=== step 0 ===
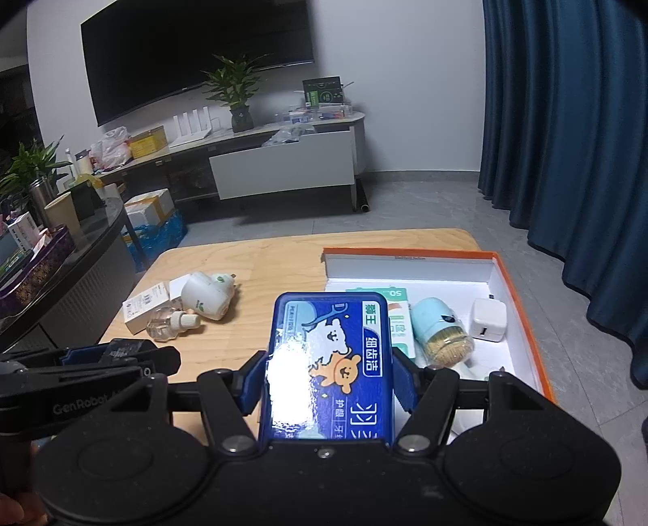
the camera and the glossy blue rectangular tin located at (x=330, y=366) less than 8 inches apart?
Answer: Yes.
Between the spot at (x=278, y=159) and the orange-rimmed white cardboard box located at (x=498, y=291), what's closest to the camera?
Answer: The orange-rimmed white cardboard box located at (x=498, y=291).
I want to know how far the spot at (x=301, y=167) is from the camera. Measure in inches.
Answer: 45.0 inches.
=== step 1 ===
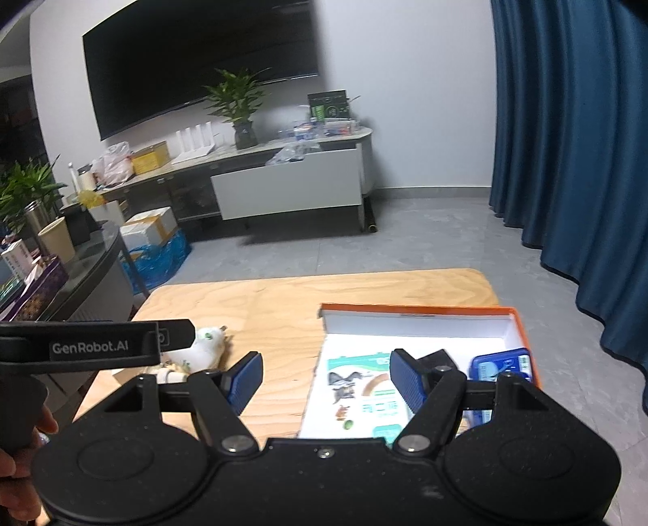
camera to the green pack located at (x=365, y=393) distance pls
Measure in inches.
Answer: 10.1 inches.
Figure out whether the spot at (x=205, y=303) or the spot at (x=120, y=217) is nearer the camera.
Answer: The spot at (x=205, y=303).
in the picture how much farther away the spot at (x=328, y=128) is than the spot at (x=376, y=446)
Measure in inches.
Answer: 45.1 inches.
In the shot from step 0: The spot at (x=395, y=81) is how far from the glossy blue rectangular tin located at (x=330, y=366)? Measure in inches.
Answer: 63.0 inches.
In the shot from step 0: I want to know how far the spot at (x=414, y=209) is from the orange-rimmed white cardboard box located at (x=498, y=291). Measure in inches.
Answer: 43.8 inches.
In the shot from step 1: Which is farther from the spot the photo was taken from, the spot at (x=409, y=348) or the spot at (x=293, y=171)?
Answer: The spot at (x=293, y=171).
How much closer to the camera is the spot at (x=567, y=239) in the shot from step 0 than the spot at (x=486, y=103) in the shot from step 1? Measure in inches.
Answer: 12.0 inches.
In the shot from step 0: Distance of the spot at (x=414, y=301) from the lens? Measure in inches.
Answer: 13.9 inches.
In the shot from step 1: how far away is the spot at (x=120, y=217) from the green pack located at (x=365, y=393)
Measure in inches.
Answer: 59.1 inches.
